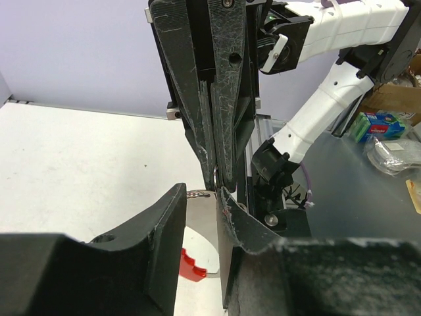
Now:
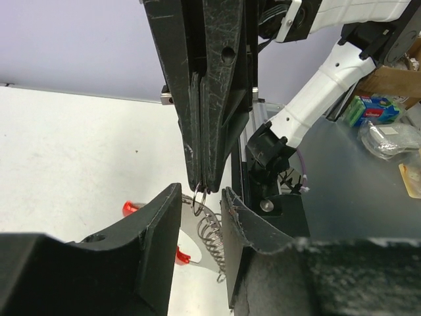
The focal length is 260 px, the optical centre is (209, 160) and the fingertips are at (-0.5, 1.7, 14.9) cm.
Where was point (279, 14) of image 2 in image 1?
[267, 45]
